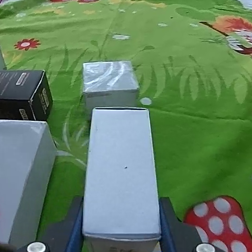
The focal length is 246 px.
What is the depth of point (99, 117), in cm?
14.1
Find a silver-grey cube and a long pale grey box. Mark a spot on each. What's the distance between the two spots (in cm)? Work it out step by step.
Silver-grey cube: pixel (111, 84), depth ≈ 19.2 cm
Long pale grey box: pixel (120, 169), depth ≈ 12.0 cm
Difference in the image plane ≈ 5.9 cm
Depth difference = 19.2 - 12.0 = 7.2 cm
Total distance = √(difference in the image plane² + depth difference²) = √(5.9² + 7.2²) = 9.3 cm
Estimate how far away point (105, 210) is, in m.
0.11
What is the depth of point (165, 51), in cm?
28.3
